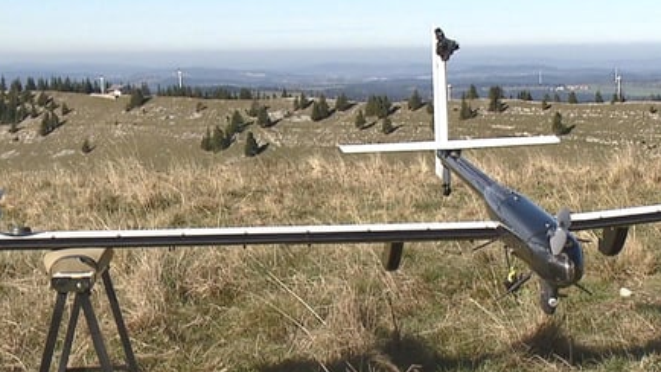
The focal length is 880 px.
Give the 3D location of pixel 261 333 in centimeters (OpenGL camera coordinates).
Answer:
(-70, -153, -932)

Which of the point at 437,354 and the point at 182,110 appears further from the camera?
the point at 182,110

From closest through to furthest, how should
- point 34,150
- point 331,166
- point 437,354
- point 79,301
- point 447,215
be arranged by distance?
1. point 79,301
2. point 437,354
3. point 447,215
4. point 331,166
5. point 34,150

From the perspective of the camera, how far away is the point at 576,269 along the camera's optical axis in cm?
584

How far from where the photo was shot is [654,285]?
33.2ft

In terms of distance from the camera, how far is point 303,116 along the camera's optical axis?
69.6m

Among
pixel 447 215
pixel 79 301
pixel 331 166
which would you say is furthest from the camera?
pixel 331 166

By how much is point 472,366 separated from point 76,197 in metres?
11.4

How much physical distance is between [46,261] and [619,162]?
13.3 metres

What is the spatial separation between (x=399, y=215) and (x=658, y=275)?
493 cm

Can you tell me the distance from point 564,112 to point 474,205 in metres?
41.3

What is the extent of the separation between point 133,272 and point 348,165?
33.2 feet

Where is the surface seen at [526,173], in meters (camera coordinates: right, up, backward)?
(4.16, 0.28, -18.47)

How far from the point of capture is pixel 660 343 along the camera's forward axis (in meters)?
8.15

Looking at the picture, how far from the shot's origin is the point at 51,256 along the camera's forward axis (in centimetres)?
734

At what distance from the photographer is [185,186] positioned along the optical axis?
1748 centimetres

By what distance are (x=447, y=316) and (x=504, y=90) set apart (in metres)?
61.2

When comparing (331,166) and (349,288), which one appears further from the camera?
(331,166)

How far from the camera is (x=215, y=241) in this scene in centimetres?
642

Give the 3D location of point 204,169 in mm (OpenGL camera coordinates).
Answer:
(-2797, 345, -20798)

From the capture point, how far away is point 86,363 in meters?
8.80

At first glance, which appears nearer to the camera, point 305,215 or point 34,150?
point 305,215

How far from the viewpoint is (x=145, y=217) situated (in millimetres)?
15774
